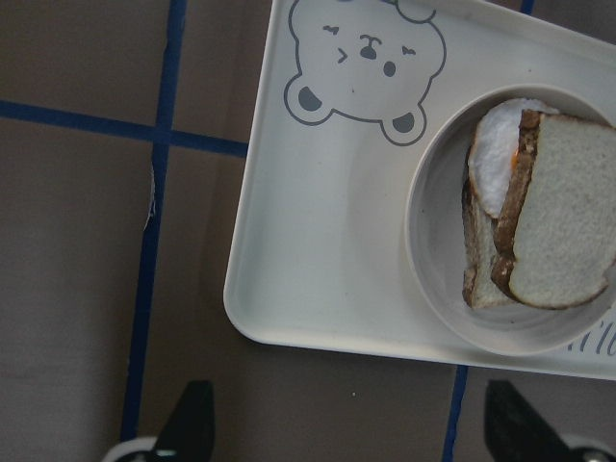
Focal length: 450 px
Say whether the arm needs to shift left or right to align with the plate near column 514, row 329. My answer: right.
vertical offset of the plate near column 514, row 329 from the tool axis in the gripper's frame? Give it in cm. You'd move 3.4 centimetres down.
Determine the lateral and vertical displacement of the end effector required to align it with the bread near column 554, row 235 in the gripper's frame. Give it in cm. 14.7 centimetres to the right and 4.2 centimetres up.
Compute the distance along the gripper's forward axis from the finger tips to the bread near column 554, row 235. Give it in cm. Close to 13.5 centimetres.
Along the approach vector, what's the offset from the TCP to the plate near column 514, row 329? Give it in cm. Close to 17.2 centimetres.
